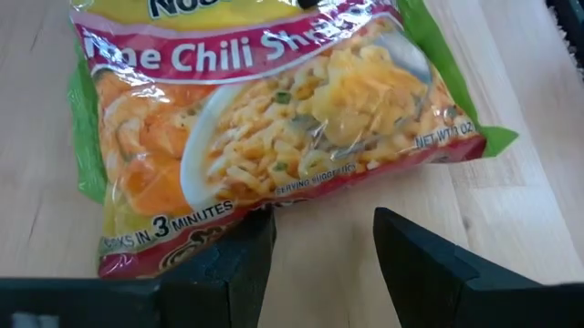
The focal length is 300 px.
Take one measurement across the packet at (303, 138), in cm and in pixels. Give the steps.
Actual span ≈ 18.2 cm
Edges: (76, 138), (512, 138)
Span in pixels = 512 − 76 = 436 px
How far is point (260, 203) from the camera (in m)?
0.090
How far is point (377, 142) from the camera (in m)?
0.095
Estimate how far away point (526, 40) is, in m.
0.156
